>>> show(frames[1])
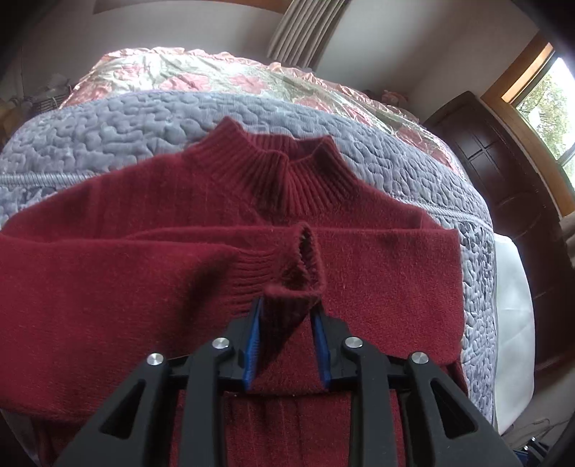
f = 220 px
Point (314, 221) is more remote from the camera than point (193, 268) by 6 cm.
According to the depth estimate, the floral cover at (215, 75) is 64 cm from the camera.
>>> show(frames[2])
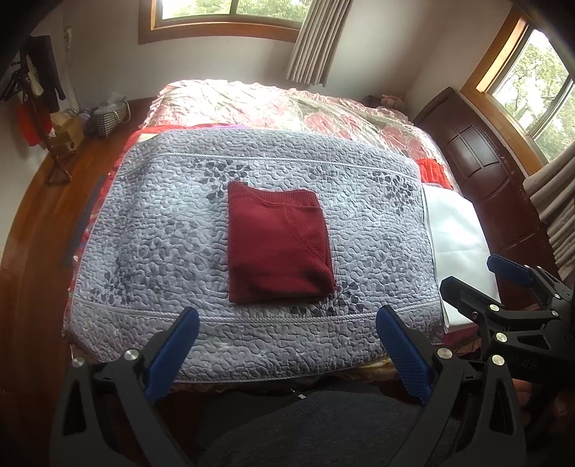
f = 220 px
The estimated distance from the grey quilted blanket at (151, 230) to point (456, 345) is 110 cm.
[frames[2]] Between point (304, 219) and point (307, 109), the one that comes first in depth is point (304, 219).
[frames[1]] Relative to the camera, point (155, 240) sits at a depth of 14 cm.
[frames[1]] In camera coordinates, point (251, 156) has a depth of 19 cm.
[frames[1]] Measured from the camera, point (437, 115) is 109 cm away.
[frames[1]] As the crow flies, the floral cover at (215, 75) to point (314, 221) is 84 cm.
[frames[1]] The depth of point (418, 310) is 19 cm.
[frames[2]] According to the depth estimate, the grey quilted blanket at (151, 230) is 50 cm from the camera.
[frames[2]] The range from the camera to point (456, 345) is 60 cm.
